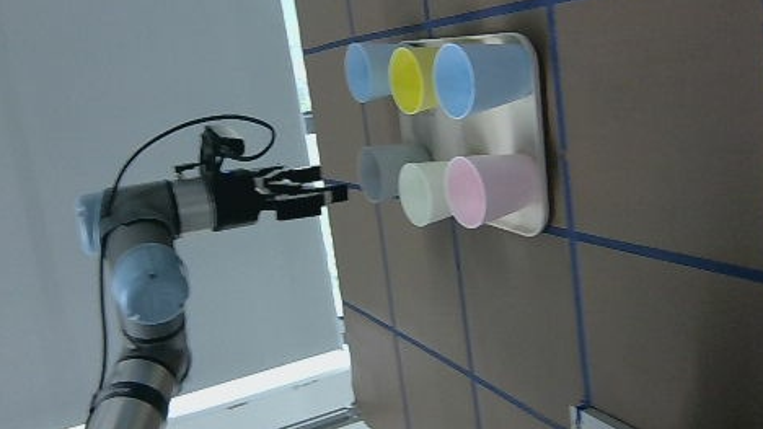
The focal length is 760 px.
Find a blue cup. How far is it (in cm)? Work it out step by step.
Position in the image: (367, 61)
Endpoints: (371, 43), (371, 100)
Size in pixels = 100 − 43 = 57 px
True size ≈ 7.2 cm
Distance from the camera = focal length × true size ÷ size in pixels = 760 × 7.2 ÷ 57 = 96.0 cm
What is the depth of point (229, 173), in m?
0.915
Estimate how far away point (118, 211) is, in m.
0.839
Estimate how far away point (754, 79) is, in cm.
55.6
